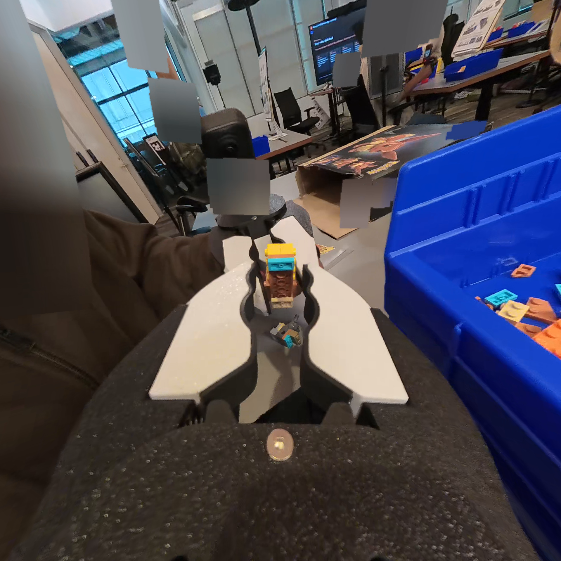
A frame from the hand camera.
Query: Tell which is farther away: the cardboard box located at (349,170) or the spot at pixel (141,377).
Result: the cardboard box located at (349,170)
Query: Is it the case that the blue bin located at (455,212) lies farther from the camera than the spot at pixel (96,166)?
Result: nope
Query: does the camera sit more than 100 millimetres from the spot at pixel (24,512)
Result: yep
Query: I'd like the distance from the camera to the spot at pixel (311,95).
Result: 4.094 metres
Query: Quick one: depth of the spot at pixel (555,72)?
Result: 3.033 metres
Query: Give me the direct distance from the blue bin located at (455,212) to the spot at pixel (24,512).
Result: 0.328 metres
